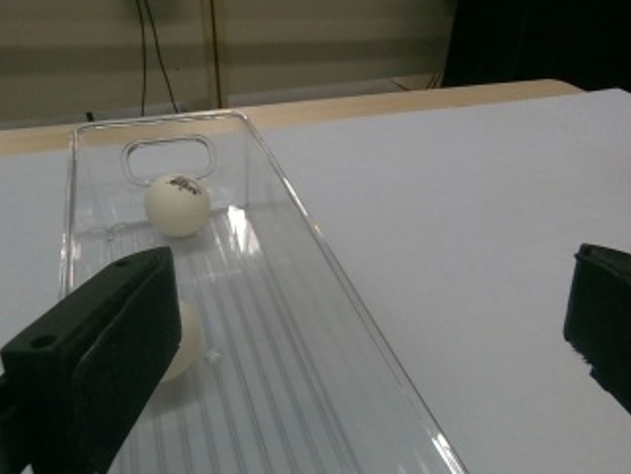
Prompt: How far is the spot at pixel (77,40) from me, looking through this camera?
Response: Approximately 125.1cm

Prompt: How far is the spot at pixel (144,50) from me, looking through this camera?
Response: Approximately 133.3cm

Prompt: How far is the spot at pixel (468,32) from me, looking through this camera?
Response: Approximately 133.2cm

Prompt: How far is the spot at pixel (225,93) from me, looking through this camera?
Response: Approximately 150.8cm

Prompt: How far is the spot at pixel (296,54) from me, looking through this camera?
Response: Approximately 152.0cm

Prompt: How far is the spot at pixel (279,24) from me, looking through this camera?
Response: Approximately 143.9cm

